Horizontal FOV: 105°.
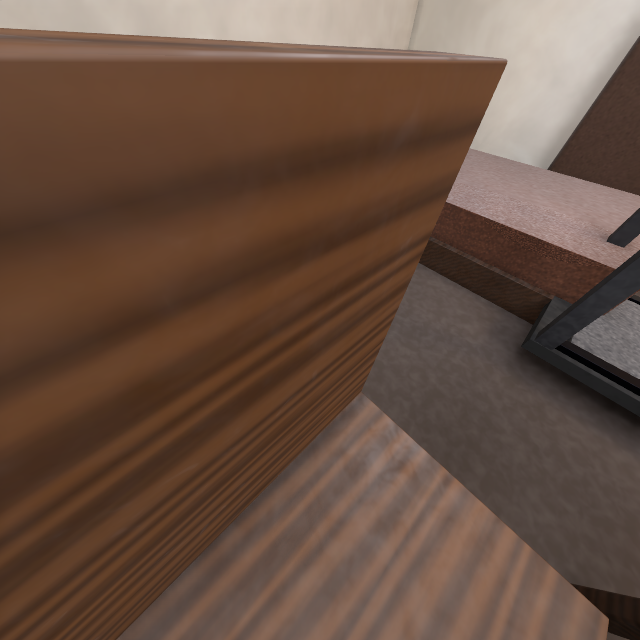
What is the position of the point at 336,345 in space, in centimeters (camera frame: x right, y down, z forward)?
(1.5, 2.4, 22.5)

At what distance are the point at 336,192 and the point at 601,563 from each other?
1315mm

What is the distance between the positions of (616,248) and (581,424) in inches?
33.74

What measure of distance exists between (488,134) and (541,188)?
40.79 inches

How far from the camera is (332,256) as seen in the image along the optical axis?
134 millimetres

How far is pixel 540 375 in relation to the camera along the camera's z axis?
45.13 inches

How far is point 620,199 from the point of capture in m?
1.567

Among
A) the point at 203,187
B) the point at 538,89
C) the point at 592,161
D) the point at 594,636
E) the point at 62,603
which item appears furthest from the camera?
the point at 538,89

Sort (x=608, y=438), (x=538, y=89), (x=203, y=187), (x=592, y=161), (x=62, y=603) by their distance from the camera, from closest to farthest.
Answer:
1. (x=203, y=187)
2. (x=62, y=603)
3. (x=608, y=438)
4. (x=592, y=161)
5. (x=538, y=89)

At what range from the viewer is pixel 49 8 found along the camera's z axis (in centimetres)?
99.2

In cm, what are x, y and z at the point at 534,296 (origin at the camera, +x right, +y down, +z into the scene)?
(113.1, -12.4, 128.0)

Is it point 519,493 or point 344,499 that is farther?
point 519,493

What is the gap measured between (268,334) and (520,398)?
4.406ft

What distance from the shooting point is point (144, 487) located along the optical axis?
0.448 feet

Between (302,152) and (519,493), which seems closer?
(302,152)

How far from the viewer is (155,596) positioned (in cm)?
29.6

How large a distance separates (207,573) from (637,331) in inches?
70.38

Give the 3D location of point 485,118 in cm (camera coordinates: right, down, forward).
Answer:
(149.3, -181.8, 219.0)

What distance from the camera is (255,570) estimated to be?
328mm

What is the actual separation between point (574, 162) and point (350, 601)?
2.834 meters

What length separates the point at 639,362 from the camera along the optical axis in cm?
98.6

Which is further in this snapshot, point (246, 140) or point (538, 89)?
point (538, 89)

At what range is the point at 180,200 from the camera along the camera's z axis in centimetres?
6.6
